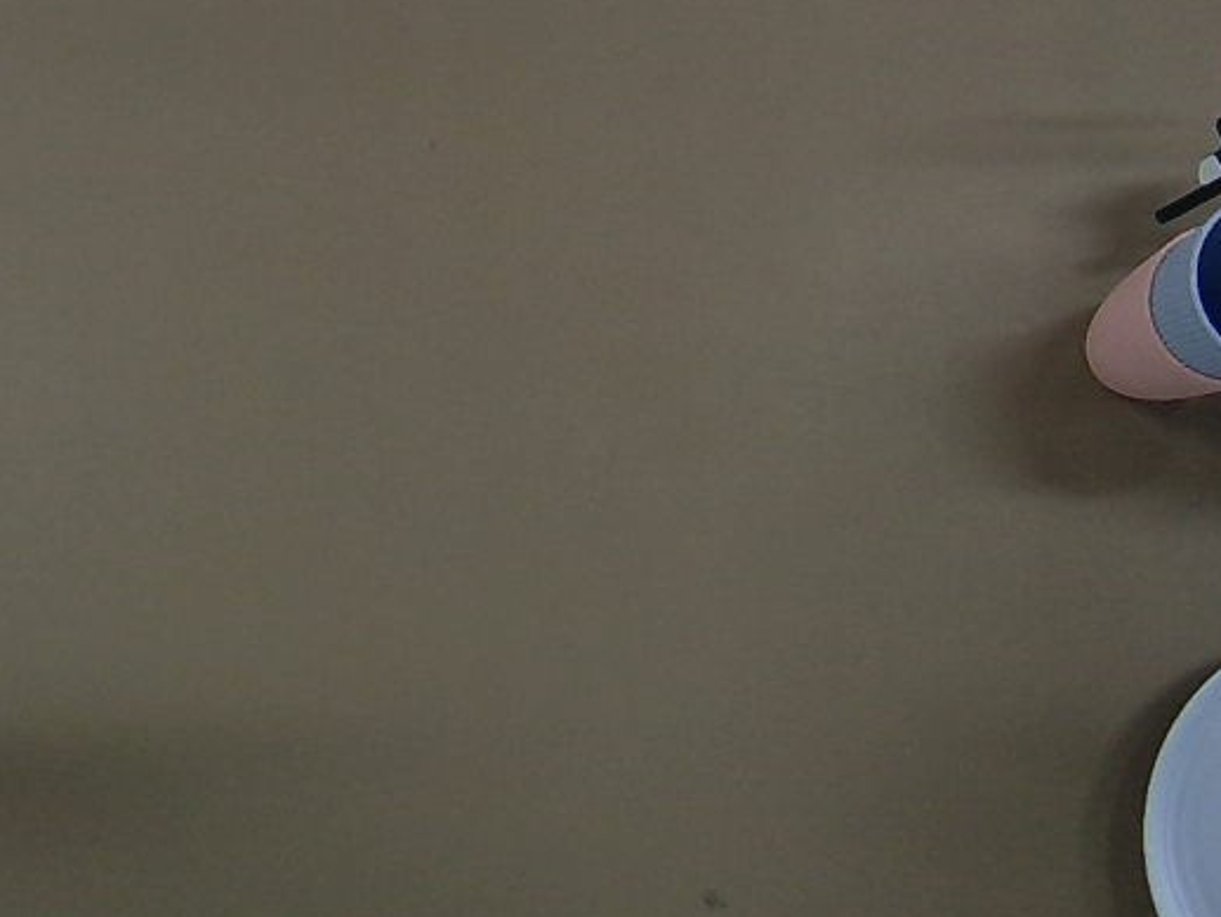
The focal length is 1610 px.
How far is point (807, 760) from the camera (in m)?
0.845
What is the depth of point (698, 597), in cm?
85.0
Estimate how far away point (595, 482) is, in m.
0.860
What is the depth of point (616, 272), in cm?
87.6
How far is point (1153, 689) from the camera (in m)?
0.847
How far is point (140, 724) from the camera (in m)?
0.846
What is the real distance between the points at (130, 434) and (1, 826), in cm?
21.6
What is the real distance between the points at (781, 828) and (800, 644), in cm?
9.6
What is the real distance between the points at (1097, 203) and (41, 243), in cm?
57.5
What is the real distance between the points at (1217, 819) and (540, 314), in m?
0.437
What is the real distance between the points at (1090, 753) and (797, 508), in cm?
19.8
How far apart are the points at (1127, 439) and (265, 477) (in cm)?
45.9
